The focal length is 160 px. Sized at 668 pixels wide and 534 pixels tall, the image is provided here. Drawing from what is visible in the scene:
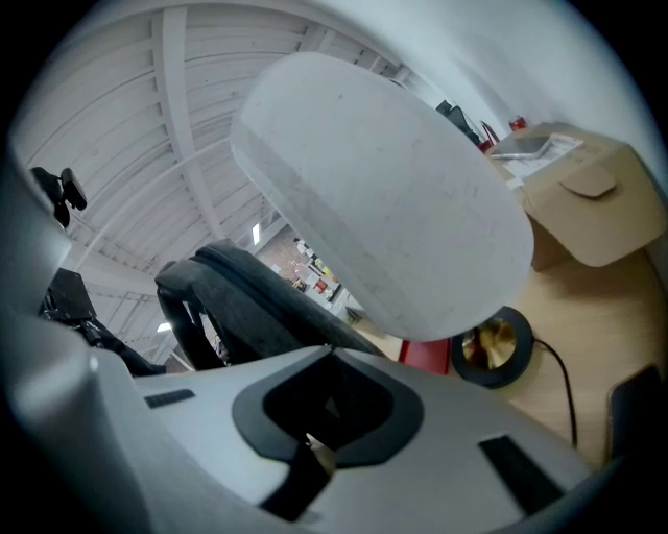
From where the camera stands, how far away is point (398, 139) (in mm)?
48

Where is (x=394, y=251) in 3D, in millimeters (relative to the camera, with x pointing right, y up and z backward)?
(27, 6, -67)

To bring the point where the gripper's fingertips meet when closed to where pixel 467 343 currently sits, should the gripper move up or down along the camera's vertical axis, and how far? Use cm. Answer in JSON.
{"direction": "down", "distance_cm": 7.6}

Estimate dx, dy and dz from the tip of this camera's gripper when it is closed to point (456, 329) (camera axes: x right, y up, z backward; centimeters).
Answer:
(7.2, 2.0, 4.0)

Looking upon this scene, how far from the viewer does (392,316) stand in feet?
0.287

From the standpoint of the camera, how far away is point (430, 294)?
0.067 meters

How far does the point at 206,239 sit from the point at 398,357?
4.225 meters

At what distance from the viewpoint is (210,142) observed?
146.3cm

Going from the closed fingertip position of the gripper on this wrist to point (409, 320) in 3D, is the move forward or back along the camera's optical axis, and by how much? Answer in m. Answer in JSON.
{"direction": "back", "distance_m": 0.026}

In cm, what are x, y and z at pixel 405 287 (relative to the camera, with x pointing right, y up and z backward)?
(3.5, -1.1, -7.2)

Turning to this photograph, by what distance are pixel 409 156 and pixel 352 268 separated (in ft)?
0.192

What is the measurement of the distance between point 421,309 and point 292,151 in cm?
9.9

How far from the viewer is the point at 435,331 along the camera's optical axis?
0.073 m

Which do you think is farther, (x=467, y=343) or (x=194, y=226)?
(x=194, y=226)

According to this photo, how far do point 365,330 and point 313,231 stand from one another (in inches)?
18.34

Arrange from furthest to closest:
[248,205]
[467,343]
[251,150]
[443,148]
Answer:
[248,205], [467,343], [251,150], [443,148]

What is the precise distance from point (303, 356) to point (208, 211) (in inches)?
124.29

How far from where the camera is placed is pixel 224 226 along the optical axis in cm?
339.6

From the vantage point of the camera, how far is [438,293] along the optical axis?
0.214 feet

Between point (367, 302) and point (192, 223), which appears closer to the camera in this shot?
point (367, 302)

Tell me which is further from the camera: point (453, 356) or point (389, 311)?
point (453, 356)

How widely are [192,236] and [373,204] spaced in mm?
3853

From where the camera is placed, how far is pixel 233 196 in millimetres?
2924

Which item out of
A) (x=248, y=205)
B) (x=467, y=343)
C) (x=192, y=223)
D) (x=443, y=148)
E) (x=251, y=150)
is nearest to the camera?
(x=443, y=148)

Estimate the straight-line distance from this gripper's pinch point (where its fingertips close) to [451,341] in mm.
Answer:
265

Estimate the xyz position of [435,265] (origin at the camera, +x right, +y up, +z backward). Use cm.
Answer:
(4.5, 0.0, -6.2)

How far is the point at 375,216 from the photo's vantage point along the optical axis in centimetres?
6.4
